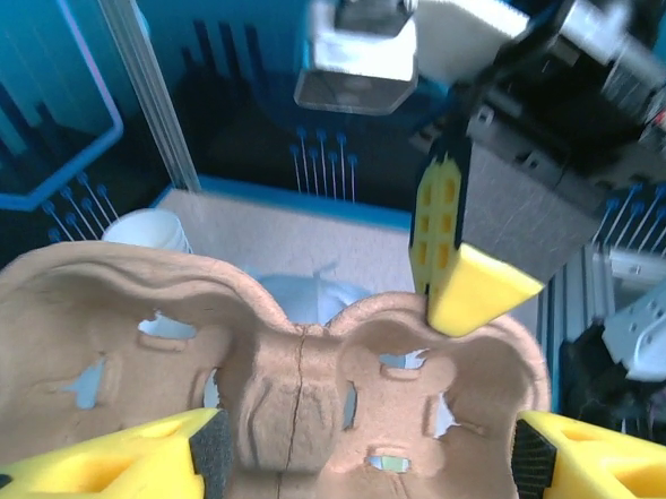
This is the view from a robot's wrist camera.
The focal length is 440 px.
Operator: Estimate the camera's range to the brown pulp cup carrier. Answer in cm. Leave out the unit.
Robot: 16.1
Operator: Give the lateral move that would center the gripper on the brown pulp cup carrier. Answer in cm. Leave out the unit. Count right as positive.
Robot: -10.8
